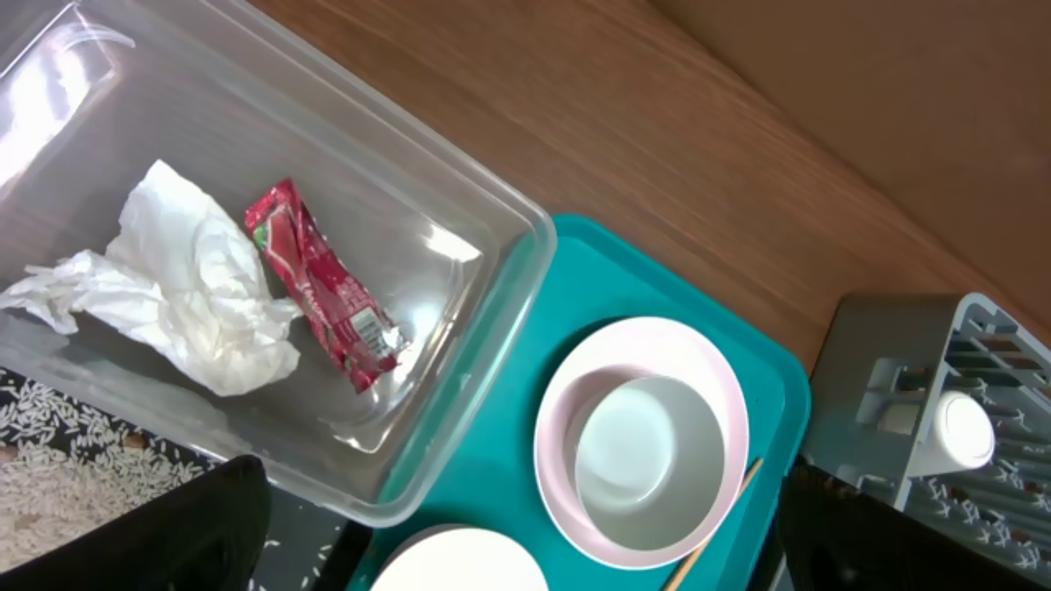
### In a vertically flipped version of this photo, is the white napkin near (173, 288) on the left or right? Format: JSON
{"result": "left"}

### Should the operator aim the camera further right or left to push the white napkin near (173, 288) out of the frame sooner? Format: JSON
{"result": "right"}

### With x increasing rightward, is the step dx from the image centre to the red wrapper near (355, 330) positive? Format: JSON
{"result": "no"}

